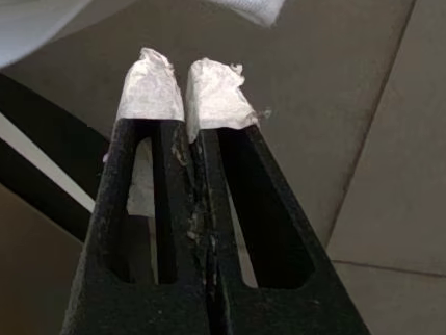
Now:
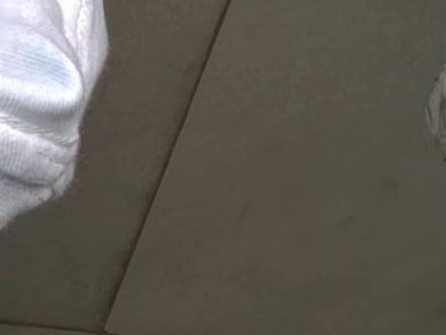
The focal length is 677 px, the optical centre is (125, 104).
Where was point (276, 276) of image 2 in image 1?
out of view
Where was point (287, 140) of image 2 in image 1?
out of view
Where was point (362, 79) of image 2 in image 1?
out of view
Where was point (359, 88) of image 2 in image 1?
out of view
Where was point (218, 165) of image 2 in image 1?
[444, 80]
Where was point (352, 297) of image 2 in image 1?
out of view
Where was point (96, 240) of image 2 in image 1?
[313, 162]
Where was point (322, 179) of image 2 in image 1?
out of view
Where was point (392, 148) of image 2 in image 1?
out of view
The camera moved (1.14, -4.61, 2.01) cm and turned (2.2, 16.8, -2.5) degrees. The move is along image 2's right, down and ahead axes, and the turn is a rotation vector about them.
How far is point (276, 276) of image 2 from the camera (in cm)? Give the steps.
In image 1: out of view, so can't triangulate
Depth by eye ~ 69.5 cm
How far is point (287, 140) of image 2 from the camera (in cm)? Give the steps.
In image 1: out of view, so can't triangulate
Depth by eye ~ 62.1 cm
